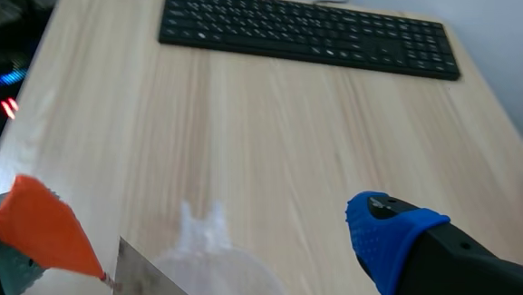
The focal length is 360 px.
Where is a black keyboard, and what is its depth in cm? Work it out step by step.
Location: (305, 30)
Endpoints: (162, 13), (450, 50)
Size in pixels = √((450 - 162)² + (50 - 13)²) = 290 px
True size ≈ 40.6 cm
Distance = focal length · true size / size in pixels = 360 · 40.6 / 290 = 50.4 cm
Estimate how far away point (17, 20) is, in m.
0.808
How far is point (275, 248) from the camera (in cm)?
31.3
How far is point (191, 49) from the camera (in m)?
0.447
